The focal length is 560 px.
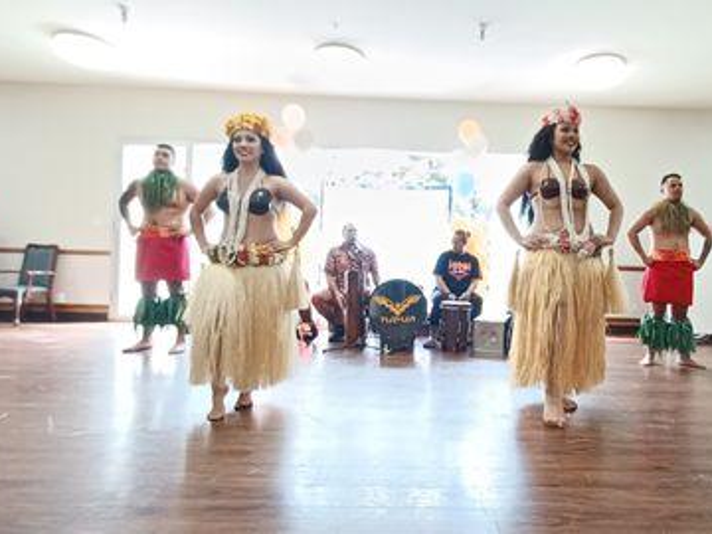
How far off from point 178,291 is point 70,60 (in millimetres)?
3225

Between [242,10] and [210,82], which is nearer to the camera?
[242,10]

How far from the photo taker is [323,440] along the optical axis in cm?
231

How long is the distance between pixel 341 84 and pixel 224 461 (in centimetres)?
554

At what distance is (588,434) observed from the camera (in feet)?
7.58

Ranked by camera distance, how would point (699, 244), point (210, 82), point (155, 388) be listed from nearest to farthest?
point (155, 388), point (699, 244), point (210, 82)

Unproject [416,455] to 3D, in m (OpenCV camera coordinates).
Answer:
(0.23, 0.71, 2.10)

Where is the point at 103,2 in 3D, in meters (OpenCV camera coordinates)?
(-2.04, -2.19, 5.06)

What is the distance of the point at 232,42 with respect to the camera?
572cm

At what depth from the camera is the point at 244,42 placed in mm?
5693

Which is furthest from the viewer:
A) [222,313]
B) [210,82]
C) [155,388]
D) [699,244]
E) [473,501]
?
[210,82]

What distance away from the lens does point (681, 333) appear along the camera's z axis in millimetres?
4134

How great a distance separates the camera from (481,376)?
3.71 metres

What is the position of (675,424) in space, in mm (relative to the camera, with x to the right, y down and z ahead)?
(1490, 738, 2440)

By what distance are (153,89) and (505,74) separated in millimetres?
4413

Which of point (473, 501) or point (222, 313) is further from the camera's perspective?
point (222, 313)

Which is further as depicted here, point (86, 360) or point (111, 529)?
point (86, 360)

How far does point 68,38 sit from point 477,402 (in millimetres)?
5230

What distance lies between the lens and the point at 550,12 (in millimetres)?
4491

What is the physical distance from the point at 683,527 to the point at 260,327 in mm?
1885

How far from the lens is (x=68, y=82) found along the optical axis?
25.0 ft

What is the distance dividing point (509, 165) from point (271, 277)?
206 inches

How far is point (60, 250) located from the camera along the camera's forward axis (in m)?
7.62
